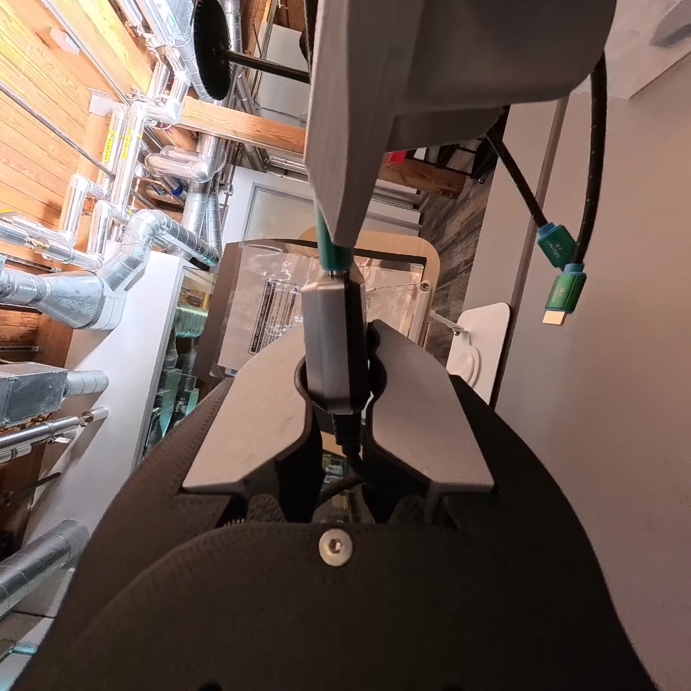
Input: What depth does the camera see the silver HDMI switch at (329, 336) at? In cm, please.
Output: About 8.2 cm
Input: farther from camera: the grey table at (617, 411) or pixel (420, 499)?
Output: The grey table at (617, 411)
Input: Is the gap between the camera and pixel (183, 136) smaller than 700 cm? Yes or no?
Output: Yes
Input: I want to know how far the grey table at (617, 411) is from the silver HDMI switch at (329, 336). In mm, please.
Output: About 292 mm
